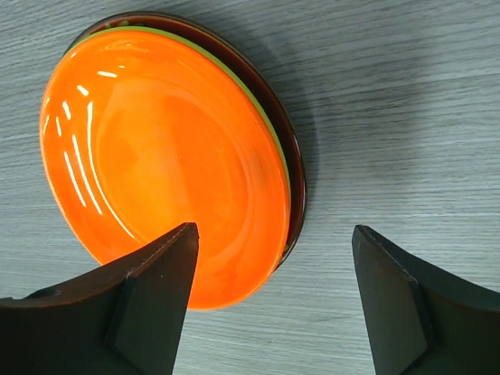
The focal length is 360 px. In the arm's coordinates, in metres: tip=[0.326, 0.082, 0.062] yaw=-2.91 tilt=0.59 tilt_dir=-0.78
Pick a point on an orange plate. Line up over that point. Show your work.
Orange plate: at (162, 162)
Going straight down, the gripper lands at: (284, 216)
Offset right in the image ≈ -0.077 m
Offset up in the image ≈ 0.012 m
Image right, in the arm's axes = (cos(yaw), sin(yaw)) = (cos(-2.91), sin(-2.91)) = (-0.973, -0.230)
Image up, in the arm's axes = (-sin(yaw), cos(yaw)) = (0.230, -0.973)
Move = offset right × image right + offset up × image up = -0.077 × (-0.973, -0.230) + 0.012 × (0.230, -0.973) = (0.078, 0.006) m
New position = tip + move = (0.326, 0.082) + (0.078, 0.006) = (0.404, 0.088) m
Distance to move = √(0.078² + 0.006²) = 0.078 m
Lined up already (within 0.02 m)? 0.078 ≥ 0.02, so no
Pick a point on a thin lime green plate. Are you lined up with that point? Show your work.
Thin lime green plate: at (266, 121)
Going straight down, the gripper lands at: (284, 216)
Offset right in the image ≈ -0.009 m
Offset up in the image ≈ 0.043 m
Image right, in the arm's axes = (cos(yaw), sin(yaw)) = (cos(-2.91), sin(-2.91)) = (-0.973, -0.230)
Image up, in the arm's axes = (-sin(yaw), cos(yaw)) = (0.230, -0.973)
Move = offset right × image right + offset up × image up = -0.009 × (-0.973, -0.230) + 0.043 × (0.230, -0.973) = (0.019, -0.040) m
New position = tip + move = (0.326, 0.082) + (0.019, -0.040) = (0.345, 0.042) m
Distance to move = √(0.019² + (-0.040)²) = 0.044 m
Lined up (within 0.02 m)? 0.044 ≥ 0.02, so no
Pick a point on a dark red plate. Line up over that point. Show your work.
Dark red plate: at (294, 157)
Going straight down, the gripper lands at: (284, 216)
Offset right in the image ≈ 0.001 m
Offset up in the image ≈ 0.025 m
Image right, in the arm's axes = (cos(yaw), sin(yaw)) = (cos(-2.91), sin(-2.91)) = (-0.973, -0.230)
Image up, in the arm's axes = (-sin(yaw), cos(yaw)) = (0.230, -0.973)
Move = offset right × image right + offset up × image up = 0.001 × (-0.973, -0.230) + 0.025 × (0.230, -0.973) = (0.005, -0.025) m
New position = tip + move = (0.326, 0.082) + (0.005, -0.025) = (0.331, 0.057) m
Distance to move = √(0.005² + (-0.025)²) = 0.025 m
Lined up already (within 0.02 m)? 0.025 ≥ 0.02, so no
